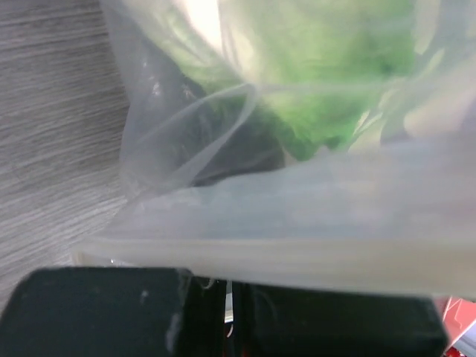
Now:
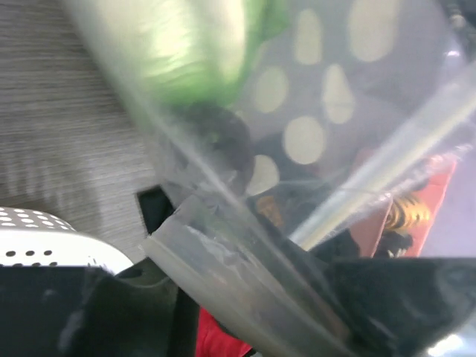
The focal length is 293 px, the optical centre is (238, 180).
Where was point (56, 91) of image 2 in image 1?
[7, 244]
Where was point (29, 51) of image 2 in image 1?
out of view
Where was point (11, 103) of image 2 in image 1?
out of view
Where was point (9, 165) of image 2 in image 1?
out of view
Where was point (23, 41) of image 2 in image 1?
out of view
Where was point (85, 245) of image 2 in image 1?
out of view
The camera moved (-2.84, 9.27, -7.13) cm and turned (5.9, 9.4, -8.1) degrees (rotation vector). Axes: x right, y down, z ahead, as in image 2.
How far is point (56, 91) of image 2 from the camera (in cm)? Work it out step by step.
In image 1: (7, 244)
Lens distortion: small
With the camera's turn undone = (7, 244) rotated by (-5.9, -9.4, 8.1) degrees = (-102, 246)
Shift in x = -102 - 56 = -158 px
Pixels from centre = -102 - 238 = -340 px
Depth = (focal length × move right - pixels from centre × move ahead) / shift = (293 × (-2.84) - (-340) × (-7.13)) / (-158) = (-832.12 - 2424.2) / (-158) = -3256.32 / (-158) = 20.6 cm
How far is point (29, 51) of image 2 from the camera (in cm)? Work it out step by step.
In image 1: out of view, so can't triangulate
Depth ≈ 18.8 cm
